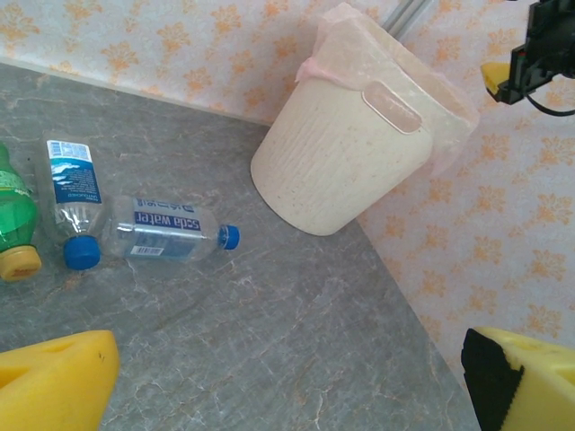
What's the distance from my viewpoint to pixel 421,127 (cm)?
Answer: Somewhere near 46.5 centimetres.
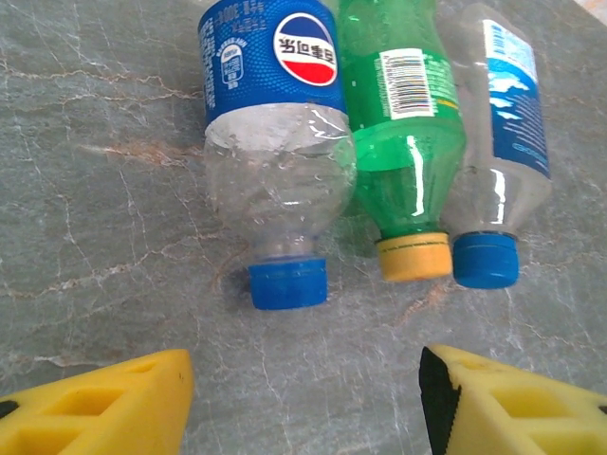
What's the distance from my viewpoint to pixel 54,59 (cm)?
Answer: Somewhere near 14.7 centimetres.
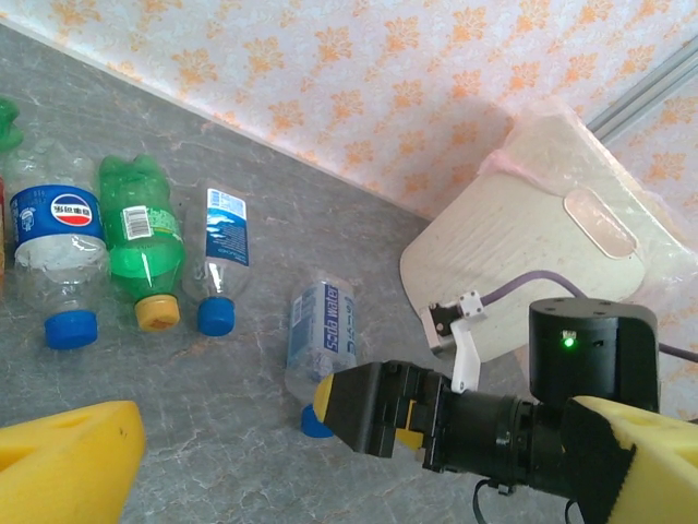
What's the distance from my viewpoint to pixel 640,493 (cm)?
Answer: Somewhere near 6.9 centimetres.
